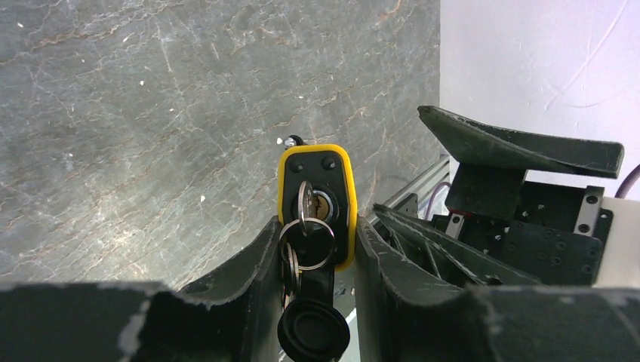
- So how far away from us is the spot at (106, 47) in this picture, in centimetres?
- Maybe 20.1 cm.
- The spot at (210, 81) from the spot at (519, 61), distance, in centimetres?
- Roughly 59.4 cm.
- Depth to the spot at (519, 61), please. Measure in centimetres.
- About 61.0 cm from the camera.
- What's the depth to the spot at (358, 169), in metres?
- Estimated at 0.452 m.
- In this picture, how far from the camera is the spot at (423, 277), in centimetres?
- The depth is 8.0 cm.
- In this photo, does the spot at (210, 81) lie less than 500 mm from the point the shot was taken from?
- yes
